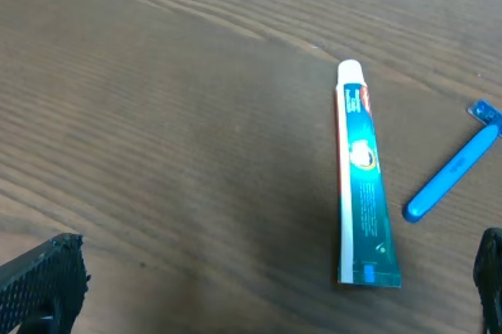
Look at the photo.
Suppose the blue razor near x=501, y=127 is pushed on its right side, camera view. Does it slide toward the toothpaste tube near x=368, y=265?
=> yes
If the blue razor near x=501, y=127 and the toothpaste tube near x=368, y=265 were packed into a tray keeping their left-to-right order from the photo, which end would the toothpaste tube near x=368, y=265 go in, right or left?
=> left
